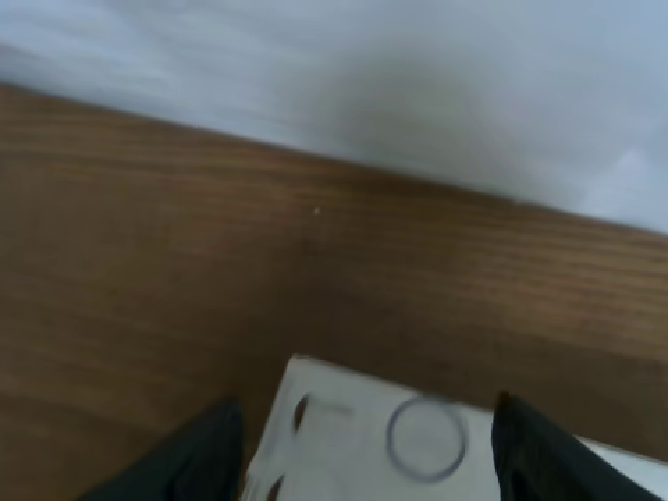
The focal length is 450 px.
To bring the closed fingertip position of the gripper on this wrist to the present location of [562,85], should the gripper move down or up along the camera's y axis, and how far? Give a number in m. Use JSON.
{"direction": "up", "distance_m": 0.109}

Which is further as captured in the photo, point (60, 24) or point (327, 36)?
point (60, 24)

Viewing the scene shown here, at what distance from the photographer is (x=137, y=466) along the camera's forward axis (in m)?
0.069

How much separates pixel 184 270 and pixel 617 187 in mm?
240

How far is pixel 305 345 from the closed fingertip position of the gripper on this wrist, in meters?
0.140

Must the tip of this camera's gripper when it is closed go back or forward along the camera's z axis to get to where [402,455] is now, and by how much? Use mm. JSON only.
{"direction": "forward", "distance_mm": 33}

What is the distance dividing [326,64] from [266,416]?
173 mm

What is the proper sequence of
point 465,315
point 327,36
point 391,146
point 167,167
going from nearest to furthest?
point 327,36 → point 465,315 → point 391,146 → point 167,167

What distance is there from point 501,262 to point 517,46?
114 mm

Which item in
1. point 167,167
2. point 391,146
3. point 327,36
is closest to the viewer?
point 327,36

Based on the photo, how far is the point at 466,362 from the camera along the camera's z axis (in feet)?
0.738

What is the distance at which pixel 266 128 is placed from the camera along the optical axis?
0.277m

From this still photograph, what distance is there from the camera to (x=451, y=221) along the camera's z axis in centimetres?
26.0

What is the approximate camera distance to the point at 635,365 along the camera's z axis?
0.734ft

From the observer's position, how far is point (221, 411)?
87 millimetres

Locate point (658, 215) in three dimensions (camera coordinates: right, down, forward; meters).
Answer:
(0.185, -0.020, 0.242)

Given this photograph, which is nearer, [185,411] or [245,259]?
[185,411]

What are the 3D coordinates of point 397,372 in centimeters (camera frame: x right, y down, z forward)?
(3.2, 6.1, 22.4)

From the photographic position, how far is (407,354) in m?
0.228

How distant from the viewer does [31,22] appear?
0.256 m

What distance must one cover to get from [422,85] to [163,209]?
161mm

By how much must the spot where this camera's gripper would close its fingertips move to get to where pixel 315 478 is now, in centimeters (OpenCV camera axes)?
(-1.2, 2.9, 3.3)

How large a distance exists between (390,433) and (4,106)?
1.054 feet

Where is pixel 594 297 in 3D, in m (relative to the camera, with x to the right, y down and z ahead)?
(0.144, 0.026, 0.239)

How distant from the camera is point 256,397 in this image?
0.730 feet

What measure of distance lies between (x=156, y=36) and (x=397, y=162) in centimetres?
14.5

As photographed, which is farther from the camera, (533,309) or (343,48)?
(533,309)
